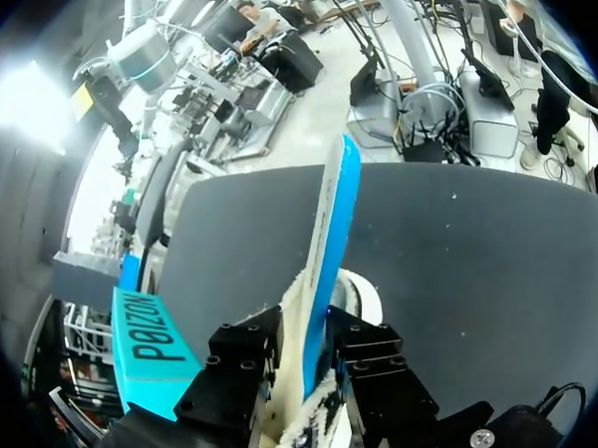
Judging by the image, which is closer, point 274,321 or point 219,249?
point 274,321

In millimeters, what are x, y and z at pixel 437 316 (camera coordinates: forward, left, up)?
(130, -110, -72)

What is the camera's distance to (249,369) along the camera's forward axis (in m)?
0.06

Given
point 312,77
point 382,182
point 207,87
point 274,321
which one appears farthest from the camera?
point 312,77

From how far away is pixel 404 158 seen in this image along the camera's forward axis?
84.7cm

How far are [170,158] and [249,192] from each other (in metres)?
1.25

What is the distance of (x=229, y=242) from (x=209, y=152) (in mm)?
2945

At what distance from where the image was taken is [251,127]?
78.83 inches

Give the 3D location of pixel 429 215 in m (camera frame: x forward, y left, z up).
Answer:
(0.162, -0.115, 0.009)

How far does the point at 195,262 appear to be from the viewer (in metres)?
0.40

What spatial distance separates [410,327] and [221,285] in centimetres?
28.0

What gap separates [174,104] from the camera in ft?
8.33

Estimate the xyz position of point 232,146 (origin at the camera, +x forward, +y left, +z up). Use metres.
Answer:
(2.144, 0.732, 0.858)

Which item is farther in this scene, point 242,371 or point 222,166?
point 222,166

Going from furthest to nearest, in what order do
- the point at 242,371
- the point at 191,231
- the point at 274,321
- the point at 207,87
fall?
the point at 207,87 → the point at 191,231 → the point at 274,321 → the point at 242,371

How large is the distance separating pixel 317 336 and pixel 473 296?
128mm

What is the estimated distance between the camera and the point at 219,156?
2364mm

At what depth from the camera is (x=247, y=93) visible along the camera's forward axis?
1601 millimetres

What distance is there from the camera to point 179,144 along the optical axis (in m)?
1.17

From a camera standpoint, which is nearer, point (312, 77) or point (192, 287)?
point (192, 287)

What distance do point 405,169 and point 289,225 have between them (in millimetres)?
152

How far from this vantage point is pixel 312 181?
10.49 inches

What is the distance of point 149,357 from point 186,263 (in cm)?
24.1
